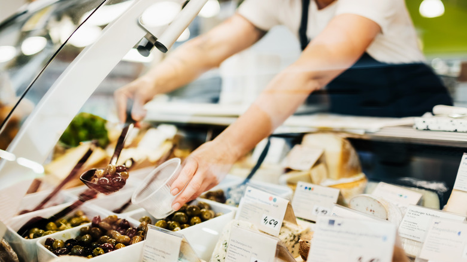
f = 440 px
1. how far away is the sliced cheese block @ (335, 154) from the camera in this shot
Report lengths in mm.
That's 966 mm.
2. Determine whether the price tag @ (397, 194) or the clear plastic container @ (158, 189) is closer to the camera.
The clear plastic container is closer.
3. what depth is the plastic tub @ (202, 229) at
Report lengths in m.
Depth: 0.777 m.
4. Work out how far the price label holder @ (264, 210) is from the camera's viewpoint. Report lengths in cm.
The depth is 75.5 cm.
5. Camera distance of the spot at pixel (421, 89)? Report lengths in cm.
I'd say 110.0 cm.
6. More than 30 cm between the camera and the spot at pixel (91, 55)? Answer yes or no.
yes
